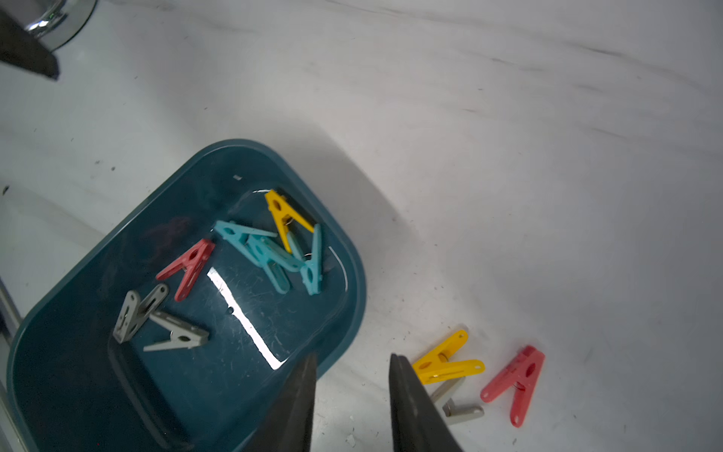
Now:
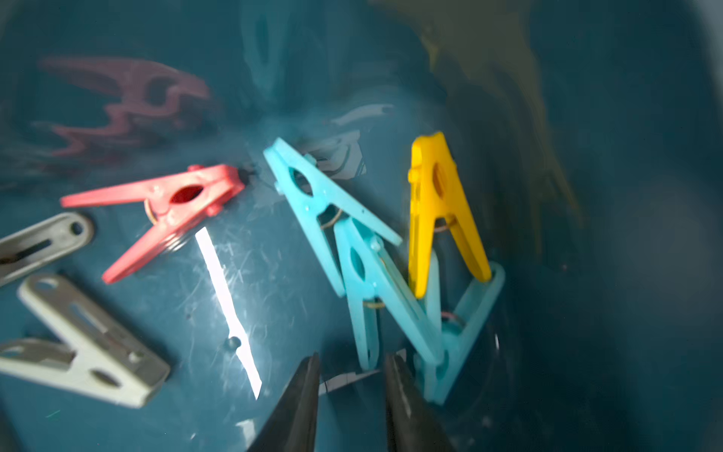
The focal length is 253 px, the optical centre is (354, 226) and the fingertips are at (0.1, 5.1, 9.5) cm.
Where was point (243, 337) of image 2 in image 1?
[234, 305]
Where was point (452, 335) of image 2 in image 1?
[308, 260]
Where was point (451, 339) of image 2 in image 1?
[308, 262]
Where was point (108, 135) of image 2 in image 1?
[166, 246]
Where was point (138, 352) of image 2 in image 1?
[194, 329]
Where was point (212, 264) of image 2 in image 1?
[213, 280]
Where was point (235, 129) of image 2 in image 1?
[204, 225]
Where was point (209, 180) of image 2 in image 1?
[199, 246]
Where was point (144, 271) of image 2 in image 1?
[189, 296]
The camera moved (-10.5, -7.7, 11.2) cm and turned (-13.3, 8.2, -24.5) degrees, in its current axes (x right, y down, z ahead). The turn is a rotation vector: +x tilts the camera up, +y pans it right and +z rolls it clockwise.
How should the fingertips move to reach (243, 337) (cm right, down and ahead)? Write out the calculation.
Same point in image 1: (234, 305)
Lens distortion: small
With the camera's turn undone = (234, 305) rotated by (13.3, -8.2, 24.5) degrees = (179, 182)
Shift in y = 182 - 337 = -155 px
Pixels from centre = 182 - 226 = -44 px
Depth = (focal length * move down - pixels from centre * move ahead) / shift = (253 * (-7.7) - (-44) * 11.2) / (-155) = (-1948.1 - (-492.8)) / (-155) = -1455.3 / (-155) = 9.4 cm
Right of the camera: about -4.1 cm
Down from the camera: about 3.9 cm
Offset = (right, down, depth) - fingertips = (-4.1, 3.9, 9.4) - (0.1, 5.1, 9.5) = (-4.2, -1.2, -0.1) cm
If I closed now, would that point be between the fingertips? maybe
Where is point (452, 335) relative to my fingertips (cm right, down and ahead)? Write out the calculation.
Same point in image 1: (308, 260)
Lens distortion: small
With the camera's turn undone = (308, 260) rotated by (13.3, -8.2, 24.5) degrees = (272, 172)
Shift in x = 272 - 452 = -180 px
Pixels from centre = 272 - 354 = -82 px
Depth = (focal length * move right - pixels from centre * move ahead) / shift = (253 * (-10.5) - (-82) * 11.2) / (-180) = (-2656.5 - (-918.4)) / (-180) = -1738.1 / (-180) = 9.7 cm
Right of the camera: about 3.7 cm
Down from the camera: about 3.9 cm
Offset = (right, down, depth) - fingertips = (3.7, 3.9, 9.7) - (0.1, 5.1, 9.5) = (3.6, -1.2, 0.2) cm
If I closed now, would that point be between the fingertips? maybe
